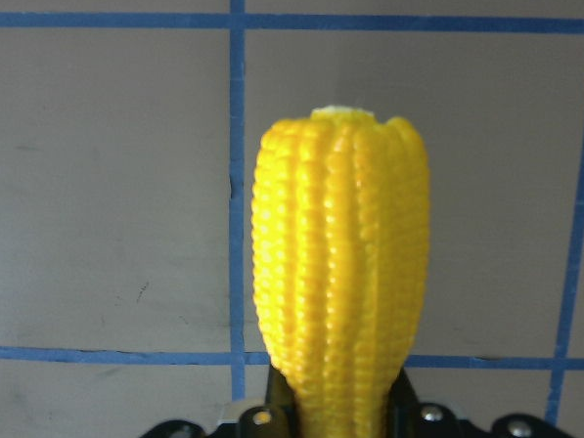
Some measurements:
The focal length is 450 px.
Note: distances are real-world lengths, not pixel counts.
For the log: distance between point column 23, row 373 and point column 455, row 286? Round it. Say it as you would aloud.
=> Thirty-three centimetres.
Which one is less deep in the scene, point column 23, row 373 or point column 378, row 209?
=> Point column 378, row 209.
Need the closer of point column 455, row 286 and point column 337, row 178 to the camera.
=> Point column 337, row 178.
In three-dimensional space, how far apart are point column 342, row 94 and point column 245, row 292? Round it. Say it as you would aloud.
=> Sixteen centimetres.
